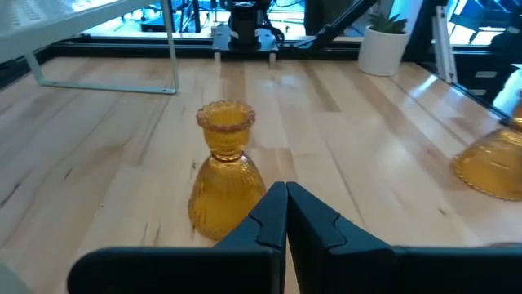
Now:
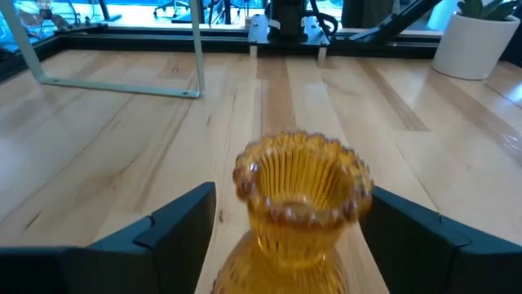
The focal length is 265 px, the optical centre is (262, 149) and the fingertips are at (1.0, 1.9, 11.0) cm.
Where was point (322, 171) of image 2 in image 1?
[239, 115]
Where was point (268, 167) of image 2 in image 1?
[213, 115]
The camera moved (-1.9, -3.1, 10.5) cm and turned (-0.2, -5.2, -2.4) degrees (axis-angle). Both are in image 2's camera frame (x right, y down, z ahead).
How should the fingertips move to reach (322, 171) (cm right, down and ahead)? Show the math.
Match in image 1: (239, 115)
Lens distortion: small
With the camera's turn undone = (239, 115) rotated by (0.2, 5.2, 2.4) degrees = (265, 114)
Disparity in x = 265 - 322 = -57 px
Pixels from centre = 265 - 262 = 3 px
Depth = (focal length * move right - pixels from centre * move ahead) / disparity = (265 * (-1.9) - 3 * 10.5) / (-57) = (-503.5 - 31.5) / (-57) = -535 / (-57) = 9.4 cm
Right of the camera = (x - centre x) * depth / focal length = (322 - 262) * 9.4 / 265 = 2.1 cm
Down from the camera = (y - centre y) * depth / focal length = (171 - 149) * 9.4 / 265 = 0.8 cm
From the fingertips = (right, down, depth) - fingertips = (2.1, 0.8, 9.4) - (1.0, 1.9, 11.0) = (1.1, -1.1, -1.6) cm
Between the fingers? maybe
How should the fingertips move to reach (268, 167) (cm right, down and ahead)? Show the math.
Match in image 1: (213, 115)
Lens distortion: small
With the camera's turn undone = (213, 115) rotated by (0.2, 5.2, 2.4) degrees = (239, 113)
Disparity in y = 113 - 167 = -54 px
Pixels from centre = 113 - 149 = -36 px
Depth = (focal length * move down - pixels from centre * move ahead) / disparity = (265 * (-3.1) - (-36) * 10.5) / (-54) = (-821.5 - (-378)) / (-54) = -443.5 / (-54) = 8.2 cm
Right of the camera = (x - centre x) * depth / focal length = (268 - 262) * 8.2 / 265 = 0.2 cm
Down from the camera = (y - centre y) * depth / focal length = (167 - 149) * 8.2 / 265 = 0.6 cm
From the fingertips = (right, down, depth) - fingertips = (0.2, 0.6, 8.2) - (1.0, 1.9, 11.0) = (-0.8, -1.3, -2.8) cm
Between the fingers? no
